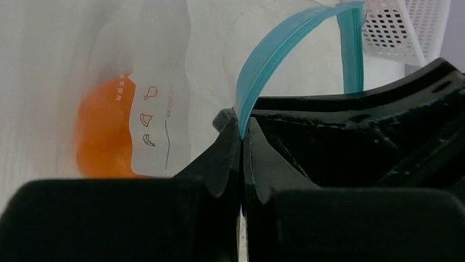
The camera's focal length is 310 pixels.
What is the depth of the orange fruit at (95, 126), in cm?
22.8
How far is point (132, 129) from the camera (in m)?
0.238
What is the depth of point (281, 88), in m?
0.393
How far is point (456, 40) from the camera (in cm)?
67.5
